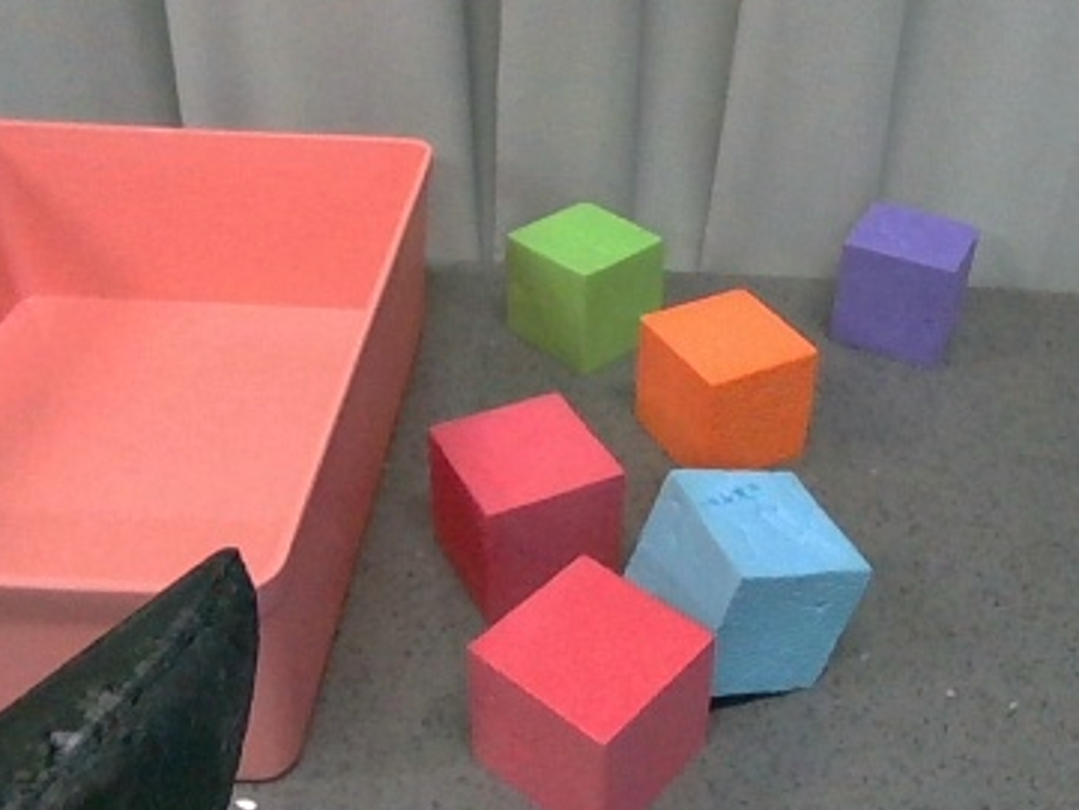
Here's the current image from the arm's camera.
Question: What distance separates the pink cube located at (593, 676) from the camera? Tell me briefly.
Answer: Close to 0.380 metres.

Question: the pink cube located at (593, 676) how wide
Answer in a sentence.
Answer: It measures about 0.082 metres.

